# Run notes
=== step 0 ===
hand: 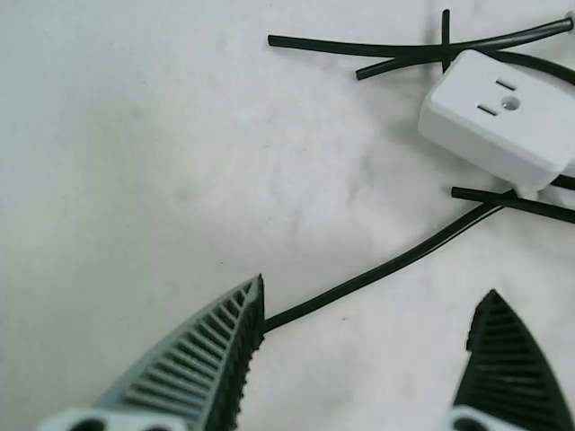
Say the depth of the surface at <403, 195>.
It's roughly 0.170 m from the lens.

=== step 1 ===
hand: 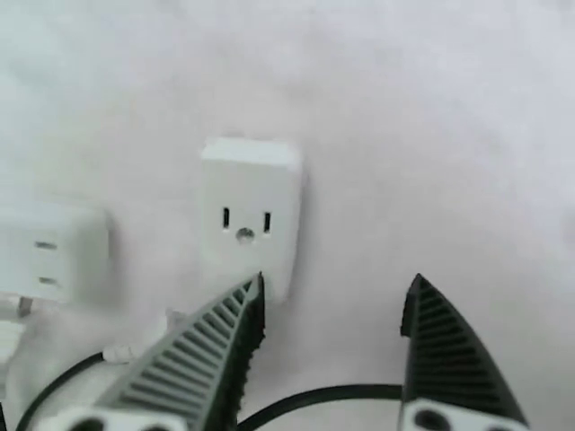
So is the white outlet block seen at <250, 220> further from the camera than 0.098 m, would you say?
Yes

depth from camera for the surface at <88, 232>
0.138 m from the camera.

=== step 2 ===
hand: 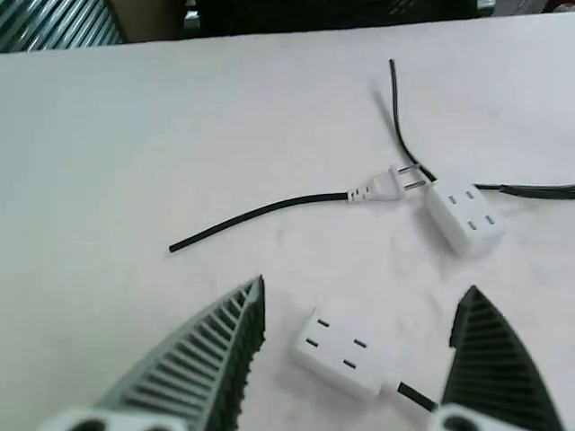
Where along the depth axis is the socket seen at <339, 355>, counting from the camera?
Somewhere near 0.224 m.

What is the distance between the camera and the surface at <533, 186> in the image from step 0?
It's roughly 0.142 m from the lens.

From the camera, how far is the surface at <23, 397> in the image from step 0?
Somewhere near 0.179 m.

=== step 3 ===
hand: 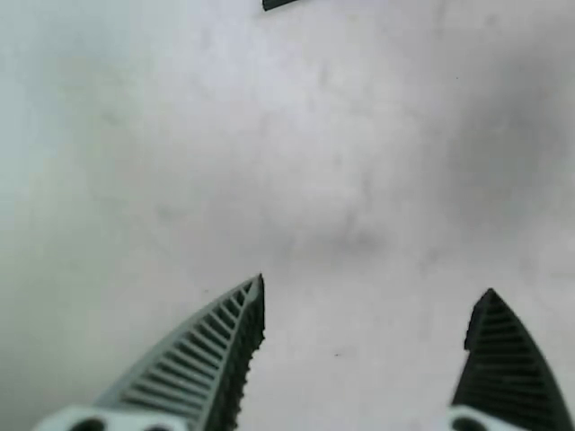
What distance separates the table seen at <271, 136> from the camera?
Approximately 0.168 m.

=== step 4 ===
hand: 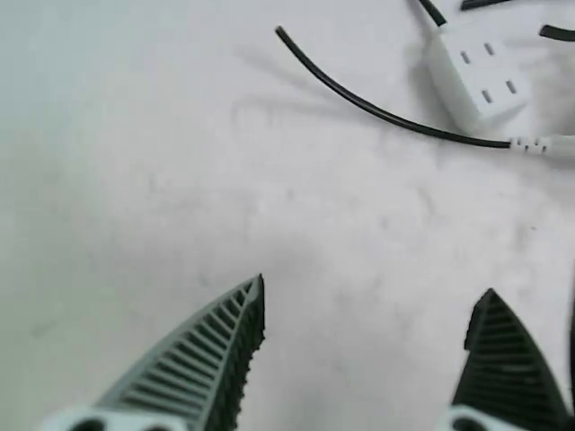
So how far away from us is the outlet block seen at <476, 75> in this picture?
Roughly 0.187 m.

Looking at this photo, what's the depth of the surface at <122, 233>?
That's 0.201 m.

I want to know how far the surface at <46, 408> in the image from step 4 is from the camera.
Roughly 0.187 m.

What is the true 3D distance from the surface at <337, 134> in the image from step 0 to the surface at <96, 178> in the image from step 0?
roughly 0.114 m

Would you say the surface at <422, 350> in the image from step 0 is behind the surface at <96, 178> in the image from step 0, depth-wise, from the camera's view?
No

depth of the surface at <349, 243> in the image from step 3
About 0.161 m.

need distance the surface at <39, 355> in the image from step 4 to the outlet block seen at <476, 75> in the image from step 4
About 0.241 m apart.

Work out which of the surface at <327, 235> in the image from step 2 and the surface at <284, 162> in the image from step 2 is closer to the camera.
the surface at <327, 235> in the image from step 2

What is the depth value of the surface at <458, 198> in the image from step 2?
The camera is 0.255 m from the surface at <458, 198> in the image from step 2.

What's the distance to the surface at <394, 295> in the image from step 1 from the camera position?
Around 0.150 m.

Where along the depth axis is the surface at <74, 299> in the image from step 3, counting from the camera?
It's about 0.170 m away.

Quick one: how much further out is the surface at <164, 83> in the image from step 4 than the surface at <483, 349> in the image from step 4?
0.116 m more distance.

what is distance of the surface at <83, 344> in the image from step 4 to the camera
About 0.191 m.

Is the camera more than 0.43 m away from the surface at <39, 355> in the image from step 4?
No

